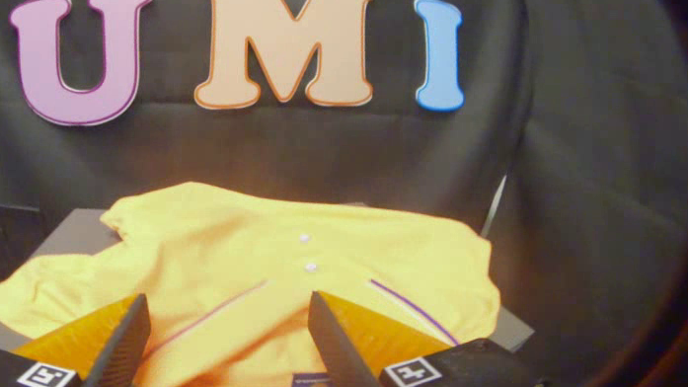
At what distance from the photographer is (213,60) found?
442mm

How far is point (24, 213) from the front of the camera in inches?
9.56

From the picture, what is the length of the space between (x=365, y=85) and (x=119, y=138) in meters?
0.46

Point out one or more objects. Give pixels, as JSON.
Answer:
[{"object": "yellow shirt", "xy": [249, 292]}, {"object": "table", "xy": [514, 332]}]

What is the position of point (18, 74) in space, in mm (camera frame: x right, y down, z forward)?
(-546, -238, 307)

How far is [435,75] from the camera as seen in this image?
2.128ft

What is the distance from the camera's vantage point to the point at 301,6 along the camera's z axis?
470 millimetres

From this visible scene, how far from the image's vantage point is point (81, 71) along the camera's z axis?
36.4 centimetres

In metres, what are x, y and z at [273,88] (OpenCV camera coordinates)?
(-0.109, -0.200, 0.503)

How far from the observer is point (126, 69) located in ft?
1.29

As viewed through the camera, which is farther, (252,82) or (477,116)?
(477,116)

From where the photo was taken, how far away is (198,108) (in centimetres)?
47.0

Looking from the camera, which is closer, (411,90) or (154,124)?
(154,124)

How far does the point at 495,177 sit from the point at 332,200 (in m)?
0.53

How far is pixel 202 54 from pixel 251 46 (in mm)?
81

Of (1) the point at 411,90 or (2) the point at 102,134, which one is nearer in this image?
(2) the point at 102,134

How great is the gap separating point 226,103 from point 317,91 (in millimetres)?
160

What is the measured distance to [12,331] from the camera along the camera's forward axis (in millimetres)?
90
